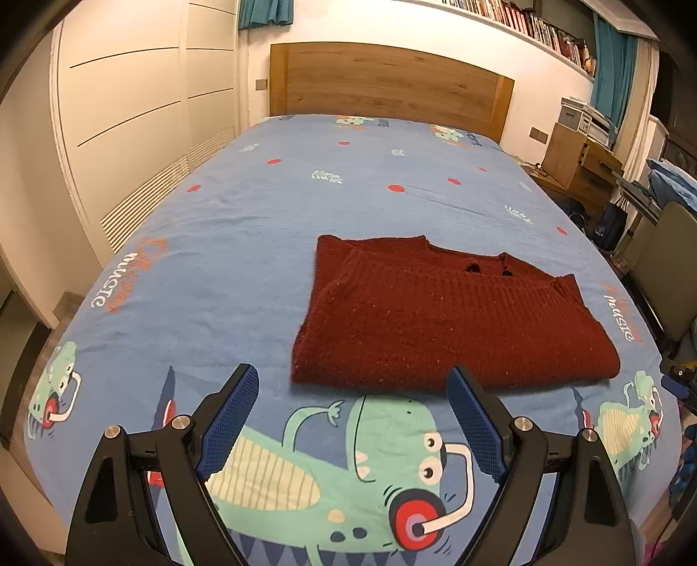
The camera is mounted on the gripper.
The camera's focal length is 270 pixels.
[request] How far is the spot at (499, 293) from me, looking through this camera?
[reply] 351 mm
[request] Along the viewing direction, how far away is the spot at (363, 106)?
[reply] 1399 mm
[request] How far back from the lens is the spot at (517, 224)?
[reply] 597 mm
